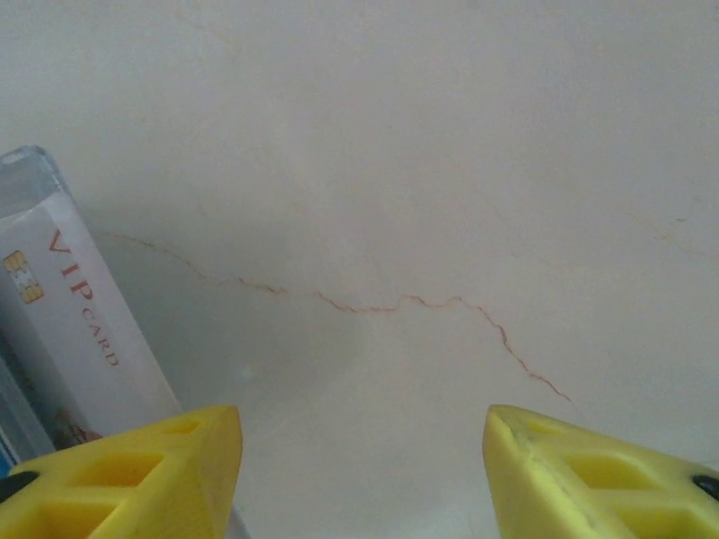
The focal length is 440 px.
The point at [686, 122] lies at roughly twenty centimetres from the camera.
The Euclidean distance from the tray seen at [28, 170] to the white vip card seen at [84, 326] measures three centimetres.
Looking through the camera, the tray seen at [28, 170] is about nine centimetres away.
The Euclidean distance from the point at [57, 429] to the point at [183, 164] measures nine centimetres.
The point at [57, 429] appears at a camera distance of eleven centimetres.
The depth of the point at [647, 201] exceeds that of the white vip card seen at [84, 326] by ten centimetres.
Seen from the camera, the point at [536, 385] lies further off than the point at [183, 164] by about four centimetres.
